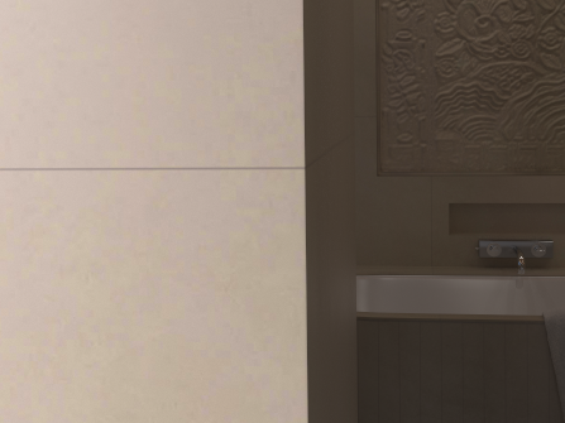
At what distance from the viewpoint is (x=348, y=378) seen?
4.66 ft

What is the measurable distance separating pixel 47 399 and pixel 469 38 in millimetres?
3765

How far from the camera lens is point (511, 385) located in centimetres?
346

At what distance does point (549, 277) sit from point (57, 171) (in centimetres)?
366

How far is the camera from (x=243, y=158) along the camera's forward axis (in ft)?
2.75

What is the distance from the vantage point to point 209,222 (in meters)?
0.85

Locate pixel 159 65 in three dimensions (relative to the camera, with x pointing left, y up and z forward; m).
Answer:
(0.09, 0.11, 0.84)

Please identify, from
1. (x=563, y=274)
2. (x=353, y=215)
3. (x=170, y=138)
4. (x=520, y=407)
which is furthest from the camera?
(x=563, y=274)

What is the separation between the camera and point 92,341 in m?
0.87

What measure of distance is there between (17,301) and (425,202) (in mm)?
3700

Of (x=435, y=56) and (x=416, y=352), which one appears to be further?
(x=435, y=56)

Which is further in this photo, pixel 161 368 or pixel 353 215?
pixel 353 215

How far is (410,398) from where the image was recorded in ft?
11.5

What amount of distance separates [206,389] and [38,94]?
260 millimetres

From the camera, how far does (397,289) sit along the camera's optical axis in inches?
172

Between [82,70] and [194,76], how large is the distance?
87mm

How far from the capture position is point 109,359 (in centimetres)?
87

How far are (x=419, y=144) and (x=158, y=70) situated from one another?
12.2 feet

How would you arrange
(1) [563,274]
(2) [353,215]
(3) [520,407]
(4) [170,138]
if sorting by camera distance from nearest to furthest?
1. (4) [170,138]
2. (2) [353,215]
3. (3) [520,407]
4. (1) [563,274]

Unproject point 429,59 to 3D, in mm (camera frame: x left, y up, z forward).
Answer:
(-581, 603, 4453)

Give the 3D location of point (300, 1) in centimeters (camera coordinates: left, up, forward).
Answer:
(-1, 16, 82)

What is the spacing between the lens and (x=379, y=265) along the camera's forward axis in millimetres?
4533

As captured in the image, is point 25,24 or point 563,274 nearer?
point 25,24
